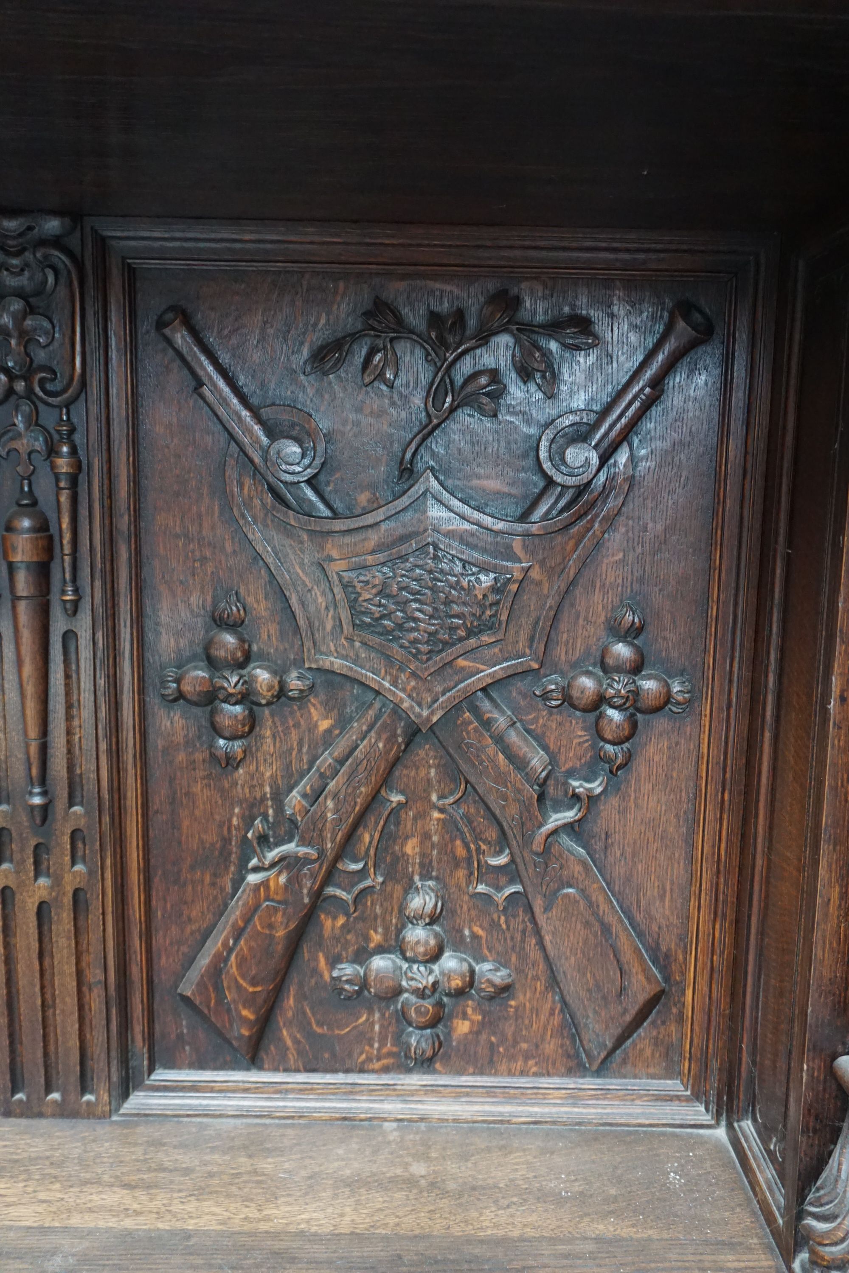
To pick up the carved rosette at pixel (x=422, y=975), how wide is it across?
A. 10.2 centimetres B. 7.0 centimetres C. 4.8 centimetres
A. 10.2 centimetres
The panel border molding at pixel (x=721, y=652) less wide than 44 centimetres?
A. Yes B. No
A. Yes
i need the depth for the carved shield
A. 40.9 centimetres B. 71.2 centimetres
B. 71.2 centimetres
